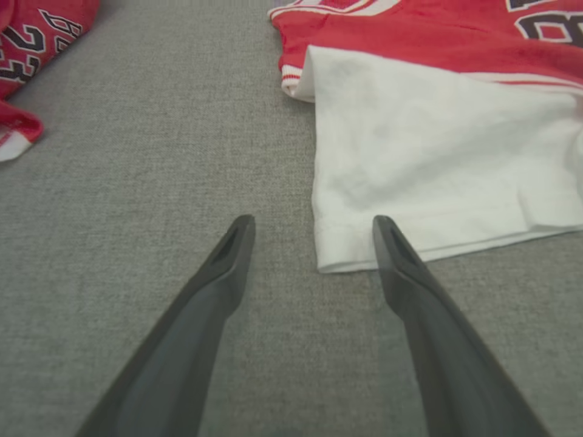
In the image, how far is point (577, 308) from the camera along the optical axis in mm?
96

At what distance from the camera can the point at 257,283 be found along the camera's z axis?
0.104 metres

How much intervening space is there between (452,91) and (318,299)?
3.84 inches

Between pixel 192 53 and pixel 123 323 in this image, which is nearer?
pixel 123 323

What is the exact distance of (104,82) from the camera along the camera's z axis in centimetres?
16.0

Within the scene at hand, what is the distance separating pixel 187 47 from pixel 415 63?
0.432 feet

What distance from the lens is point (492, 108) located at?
0.365ft

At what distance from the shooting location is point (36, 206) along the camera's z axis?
0.121 metres

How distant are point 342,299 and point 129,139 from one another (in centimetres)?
11.7

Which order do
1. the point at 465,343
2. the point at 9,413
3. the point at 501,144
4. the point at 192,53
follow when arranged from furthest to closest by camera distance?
the point at 192,53 > the point at 501,144 > the point at 9,413 > the point at 465,343

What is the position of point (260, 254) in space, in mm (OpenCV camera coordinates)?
(-11, 13, 108)

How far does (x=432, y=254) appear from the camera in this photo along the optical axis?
0.105 m

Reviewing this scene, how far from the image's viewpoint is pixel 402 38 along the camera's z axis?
5.93 inches

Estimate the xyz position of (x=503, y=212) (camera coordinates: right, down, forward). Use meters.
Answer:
(0.081, -0.002, 0.108)

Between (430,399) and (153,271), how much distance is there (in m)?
0.092

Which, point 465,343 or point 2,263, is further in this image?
point 2,263

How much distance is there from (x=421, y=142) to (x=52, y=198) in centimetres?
15.0

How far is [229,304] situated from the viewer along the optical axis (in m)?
0.082

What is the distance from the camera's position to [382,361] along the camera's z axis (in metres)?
0.093

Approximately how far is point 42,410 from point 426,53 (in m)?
0.213

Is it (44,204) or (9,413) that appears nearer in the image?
(9,413)

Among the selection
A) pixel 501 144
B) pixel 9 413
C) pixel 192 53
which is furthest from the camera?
pixel 192 53

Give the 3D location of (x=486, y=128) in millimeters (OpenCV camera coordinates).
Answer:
(76, -35, 110)
